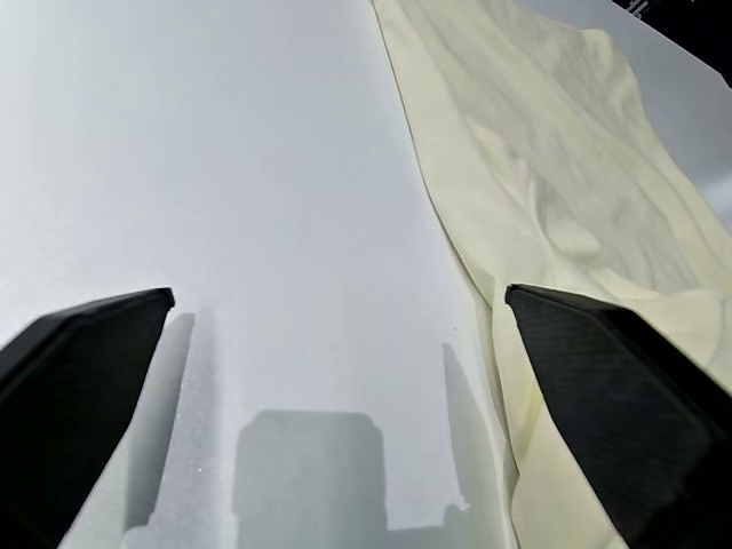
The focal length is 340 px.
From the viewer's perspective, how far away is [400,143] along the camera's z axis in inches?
7.82

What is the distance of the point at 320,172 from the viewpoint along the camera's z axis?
0.551 feet

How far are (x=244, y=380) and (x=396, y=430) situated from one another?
0.058m

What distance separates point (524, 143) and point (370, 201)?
0.134m

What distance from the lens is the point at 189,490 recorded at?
0.098 meters

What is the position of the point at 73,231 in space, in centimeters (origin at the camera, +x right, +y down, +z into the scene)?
(-9.9, -2.0, 11.7)

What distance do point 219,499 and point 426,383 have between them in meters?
0.081

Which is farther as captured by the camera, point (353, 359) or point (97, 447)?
point (353, 359)

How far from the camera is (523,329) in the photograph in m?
0.092

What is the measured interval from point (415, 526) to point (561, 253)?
0.500 ft

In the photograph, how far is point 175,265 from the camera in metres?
0.124

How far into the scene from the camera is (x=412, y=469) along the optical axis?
124 millimetres

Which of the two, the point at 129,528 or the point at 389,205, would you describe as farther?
the point at 389,205

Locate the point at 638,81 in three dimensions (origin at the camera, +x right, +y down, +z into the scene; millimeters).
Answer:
(315, -240, 395)

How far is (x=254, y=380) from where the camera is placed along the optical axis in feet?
0.384

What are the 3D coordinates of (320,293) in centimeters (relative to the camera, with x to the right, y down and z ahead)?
(-1.8, 0.1, 14.0)

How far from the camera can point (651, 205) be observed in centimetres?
28.2

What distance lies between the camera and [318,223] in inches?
6.09

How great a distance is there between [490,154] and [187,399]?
0.664ft

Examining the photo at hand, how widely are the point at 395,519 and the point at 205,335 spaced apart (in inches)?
3.47

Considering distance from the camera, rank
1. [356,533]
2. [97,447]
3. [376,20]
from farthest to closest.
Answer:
1. [376,20]
2. [356,533]
3. [97,447]

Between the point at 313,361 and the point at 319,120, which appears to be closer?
the point at 313,361

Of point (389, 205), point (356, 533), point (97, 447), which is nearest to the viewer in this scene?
point (97, 447)
